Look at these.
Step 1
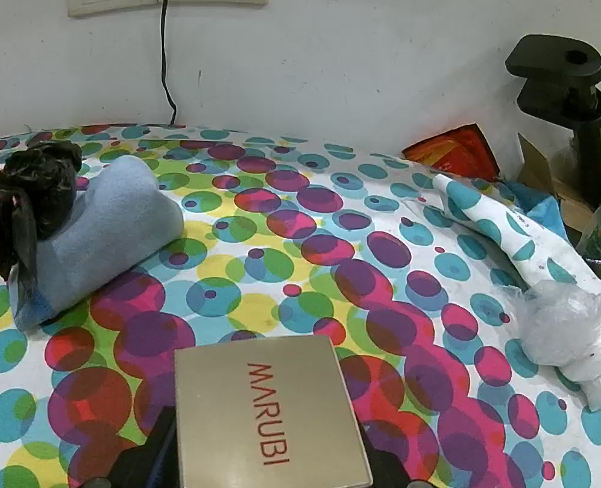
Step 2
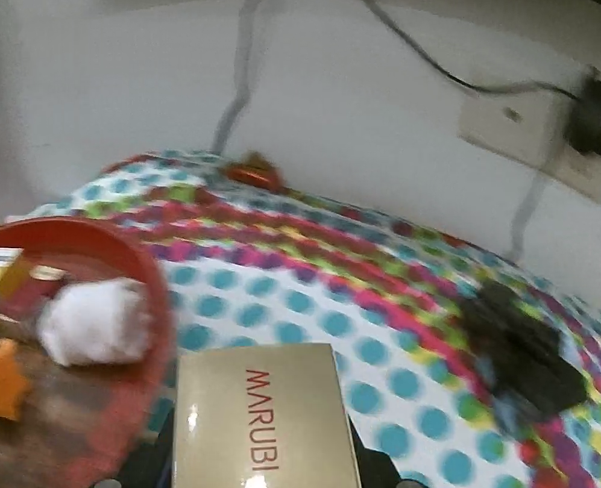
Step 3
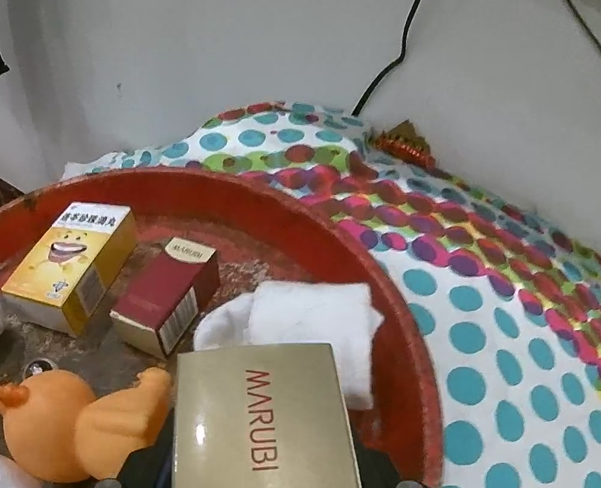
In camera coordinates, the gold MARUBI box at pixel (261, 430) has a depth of eight centimetres.
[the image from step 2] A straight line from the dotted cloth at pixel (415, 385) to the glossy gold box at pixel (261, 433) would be nineteen centimetres long.
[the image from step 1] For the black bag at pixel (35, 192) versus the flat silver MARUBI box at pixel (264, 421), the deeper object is the black bag.
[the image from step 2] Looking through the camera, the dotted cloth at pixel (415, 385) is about twenty-three centimetres away.
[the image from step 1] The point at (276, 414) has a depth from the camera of eight centimetres.
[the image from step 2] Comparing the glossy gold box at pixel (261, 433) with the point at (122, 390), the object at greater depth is the point at (122, 390).
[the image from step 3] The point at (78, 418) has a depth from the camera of ten centimetres.
